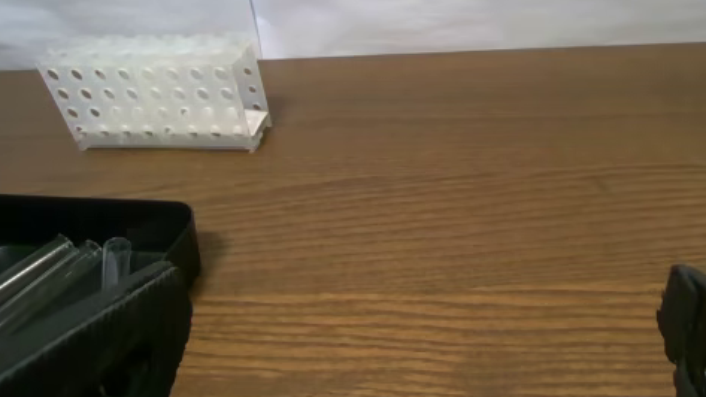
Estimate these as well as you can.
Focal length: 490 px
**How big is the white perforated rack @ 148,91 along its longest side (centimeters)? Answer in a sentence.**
The true length of the white perforated rack @ 148,91, not its pixel size, is 19.4 cm.

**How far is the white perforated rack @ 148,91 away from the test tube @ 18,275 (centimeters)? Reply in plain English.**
Straight-line distance, the white perforated rack @ 148,91 to the test tube @ 18,275: 19.2 cm.

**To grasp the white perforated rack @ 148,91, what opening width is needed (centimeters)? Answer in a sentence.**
From the image, the width of the white perforated rack @ 148,91 is estimated at 10.5 cm.

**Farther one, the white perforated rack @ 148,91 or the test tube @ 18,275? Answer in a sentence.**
Of the white perforated rack @ 148,91 and the test tube @ 18,275, the more remote from the camera is the white perforated rack.

